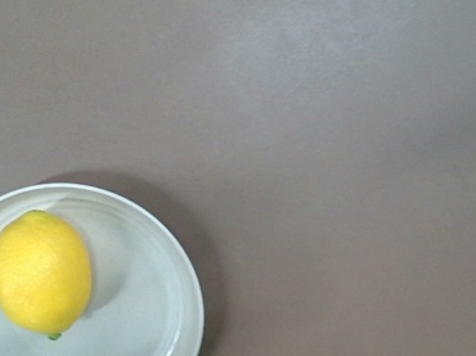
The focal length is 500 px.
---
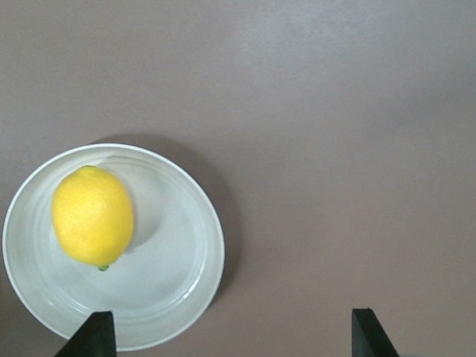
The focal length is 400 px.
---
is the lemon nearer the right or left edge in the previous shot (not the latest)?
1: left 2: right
1
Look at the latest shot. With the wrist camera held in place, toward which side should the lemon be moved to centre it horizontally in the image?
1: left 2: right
2
